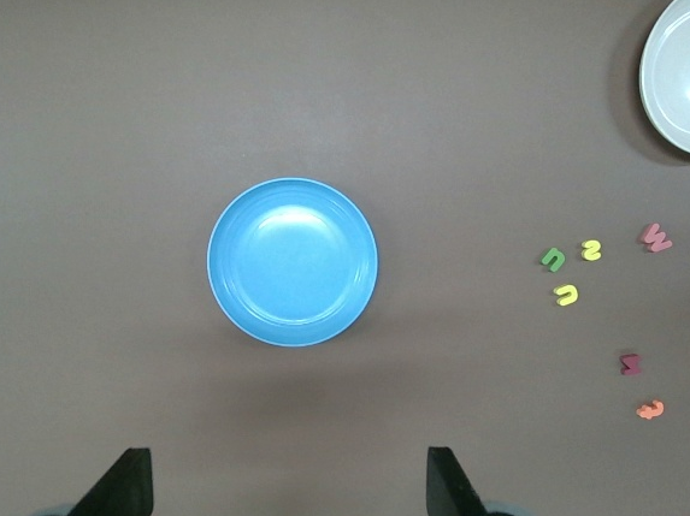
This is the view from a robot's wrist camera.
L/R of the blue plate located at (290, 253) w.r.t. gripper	left
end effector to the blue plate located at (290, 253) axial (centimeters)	39.9
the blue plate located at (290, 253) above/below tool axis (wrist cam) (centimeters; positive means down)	-6.2
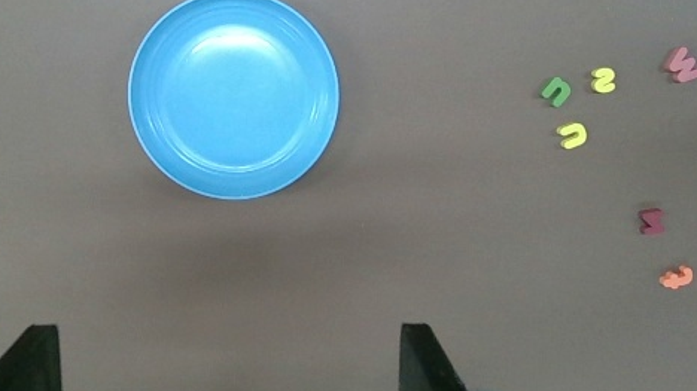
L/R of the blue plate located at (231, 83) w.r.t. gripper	left
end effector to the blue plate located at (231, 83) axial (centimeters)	39.9
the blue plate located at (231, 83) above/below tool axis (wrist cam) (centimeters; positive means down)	-6.2
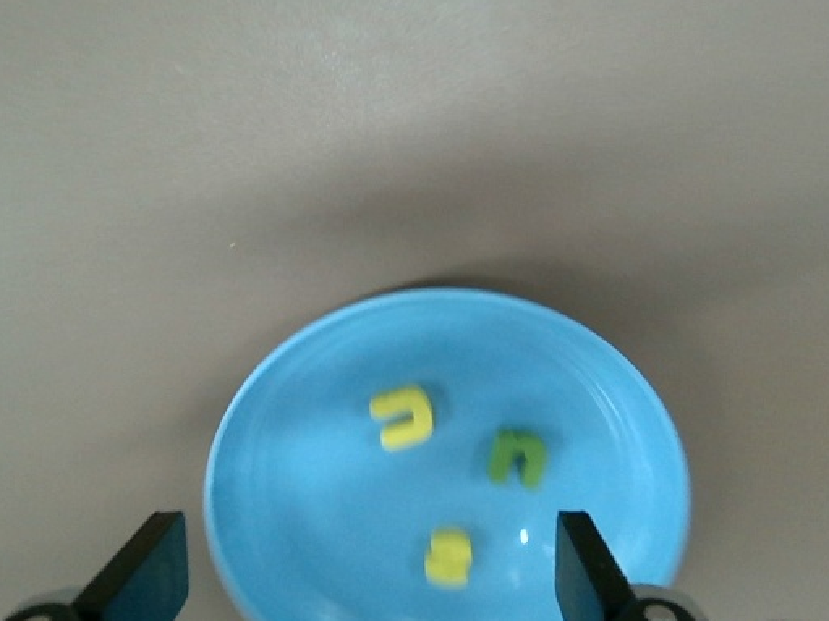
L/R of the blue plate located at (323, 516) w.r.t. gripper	left
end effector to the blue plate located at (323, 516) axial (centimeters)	10.9
